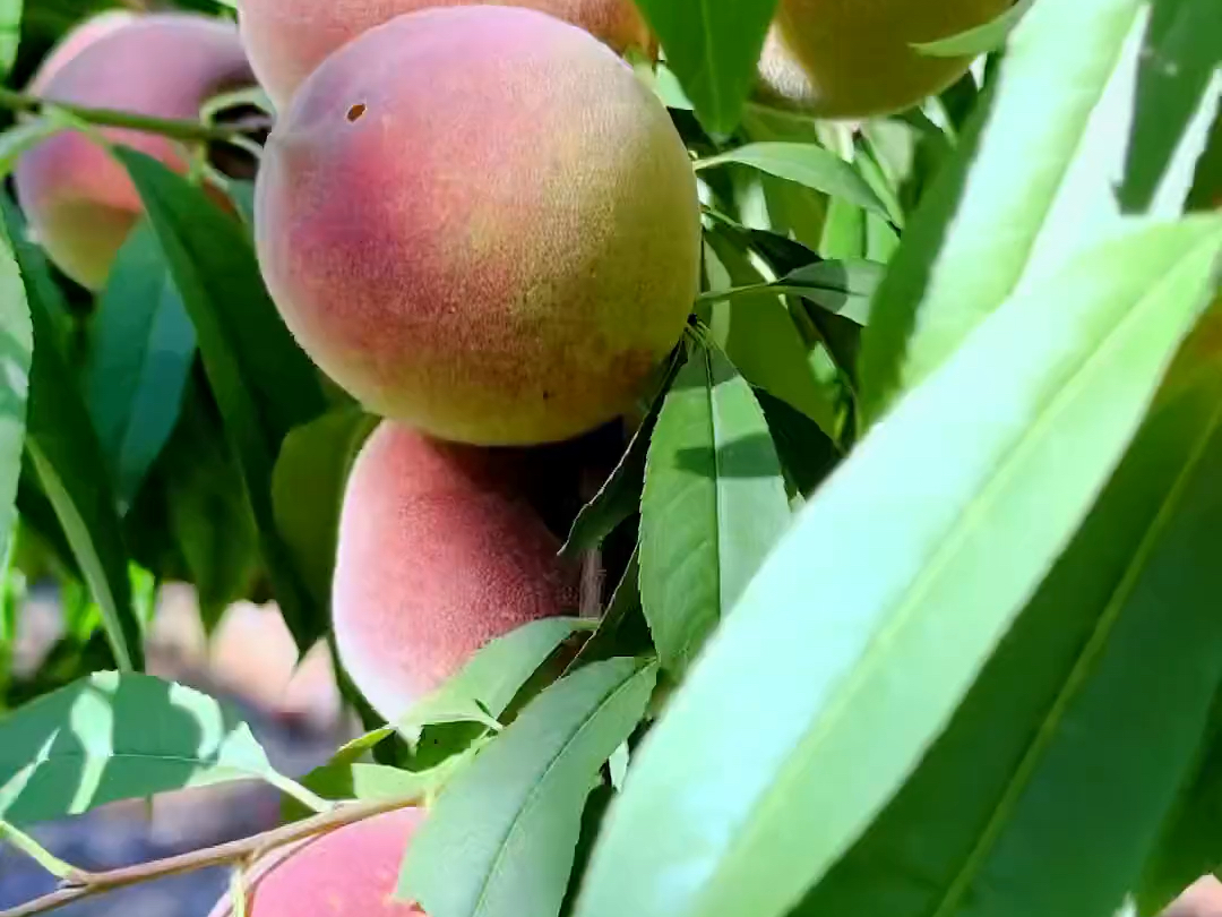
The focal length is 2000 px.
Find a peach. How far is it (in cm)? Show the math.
Position in the image: (433, 564)
Edge pixels: (387, 718), (468, 446)
Apparent span = √((468 - 387)² + (718 - 446)²) = 284 px
True span ≈ 4.8 cm
Depth = focal length × true span / apparent span = 2000 × 4.8 / 284 = 33.8 cm
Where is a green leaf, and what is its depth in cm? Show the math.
Position in the image: (239, 356)
Edge pixels: (151, 157), (319, 635)
Apparent span = √((319 - 151)² + (635 - 157)²) = 507 px
True span ≈ 9.9 cm
Depth = focal length × true span / apparent span = 2000 × 9.9 / 507 = 39.1 cm
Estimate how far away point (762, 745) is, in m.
0.219
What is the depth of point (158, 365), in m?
0.415
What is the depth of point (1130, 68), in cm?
26.0
